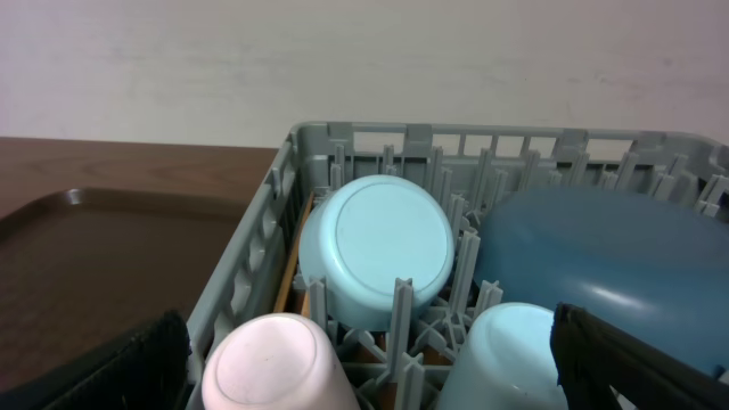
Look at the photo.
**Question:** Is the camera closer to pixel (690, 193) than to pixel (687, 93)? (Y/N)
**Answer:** Y

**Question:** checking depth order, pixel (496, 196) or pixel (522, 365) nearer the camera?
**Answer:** Pixel (522, 365)

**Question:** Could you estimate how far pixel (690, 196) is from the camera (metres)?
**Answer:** About 0.432 meters

